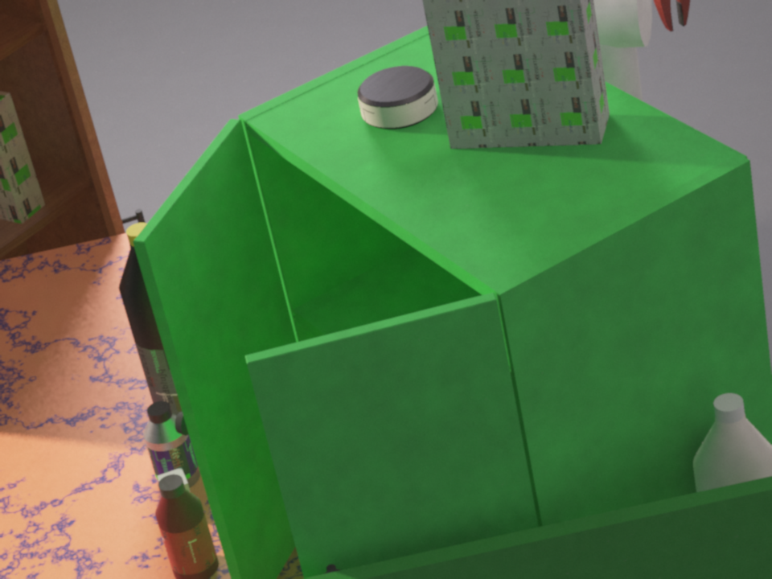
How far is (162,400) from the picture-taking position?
112.99 inches

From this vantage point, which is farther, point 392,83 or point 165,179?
point 165,179

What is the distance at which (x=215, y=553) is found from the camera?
2.68 metres

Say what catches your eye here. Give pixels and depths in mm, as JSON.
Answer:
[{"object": "bottle", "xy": [169, 444], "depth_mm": 2783}]

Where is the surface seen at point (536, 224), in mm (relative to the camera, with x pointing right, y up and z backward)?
(149, 64, -2195)

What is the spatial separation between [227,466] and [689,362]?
1.818 ft

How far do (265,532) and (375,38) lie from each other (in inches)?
107.51

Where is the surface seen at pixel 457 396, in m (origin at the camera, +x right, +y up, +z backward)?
(0.070, -0.104, -2.154)

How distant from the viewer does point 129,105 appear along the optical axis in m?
5.14

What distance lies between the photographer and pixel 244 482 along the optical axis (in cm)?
255.4

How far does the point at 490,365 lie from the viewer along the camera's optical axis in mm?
2141

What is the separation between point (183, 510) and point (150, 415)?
0.636 feet

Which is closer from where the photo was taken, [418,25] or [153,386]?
[153,386]

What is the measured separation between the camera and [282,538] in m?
2.66

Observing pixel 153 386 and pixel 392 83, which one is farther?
pixel 153 386

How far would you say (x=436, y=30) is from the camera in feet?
7.42

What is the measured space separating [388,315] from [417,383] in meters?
0.44

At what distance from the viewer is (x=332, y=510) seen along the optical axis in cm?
220.1
